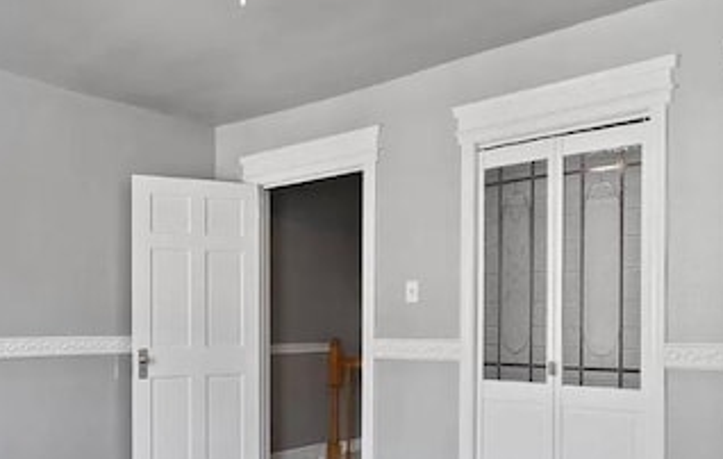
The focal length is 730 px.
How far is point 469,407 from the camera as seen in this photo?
11.9 feet

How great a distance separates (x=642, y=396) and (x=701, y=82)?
4.18ft

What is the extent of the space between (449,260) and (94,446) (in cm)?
223

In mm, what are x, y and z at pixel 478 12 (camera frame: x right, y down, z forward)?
(463, -890, 3295)

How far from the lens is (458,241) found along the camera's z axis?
3784mm

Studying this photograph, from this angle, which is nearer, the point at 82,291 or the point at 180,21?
the point at 180,21

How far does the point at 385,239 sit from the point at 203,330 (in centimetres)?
123

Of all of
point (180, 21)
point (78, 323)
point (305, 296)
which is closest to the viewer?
point (180, 21)

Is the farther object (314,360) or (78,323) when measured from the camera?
(314,360)

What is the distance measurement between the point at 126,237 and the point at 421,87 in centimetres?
187

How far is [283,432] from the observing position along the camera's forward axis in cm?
528

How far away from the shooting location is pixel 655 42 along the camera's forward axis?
131 inches

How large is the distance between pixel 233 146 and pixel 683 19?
262 cm

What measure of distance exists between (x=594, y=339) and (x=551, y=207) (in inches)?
24.9

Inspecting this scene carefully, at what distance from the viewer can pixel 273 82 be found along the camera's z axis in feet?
13.3

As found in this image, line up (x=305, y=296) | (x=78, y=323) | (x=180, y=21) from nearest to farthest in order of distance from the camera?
(x=180, y=21), (x=78, y=323), (x=305, y=296)

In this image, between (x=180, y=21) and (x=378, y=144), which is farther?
(x=378, y=144)

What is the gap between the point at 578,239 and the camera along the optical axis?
3509mm

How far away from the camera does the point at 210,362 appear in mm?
4286

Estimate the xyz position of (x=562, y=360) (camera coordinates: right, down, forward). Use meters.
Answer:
(0.90, 0.61, 3.46)

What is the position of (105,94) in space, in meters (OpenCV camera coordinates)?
(-1.47, -0.77, 4.12)

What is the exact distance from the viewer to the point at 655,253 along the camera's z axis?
322cm

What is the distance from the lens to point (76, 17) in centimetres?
311
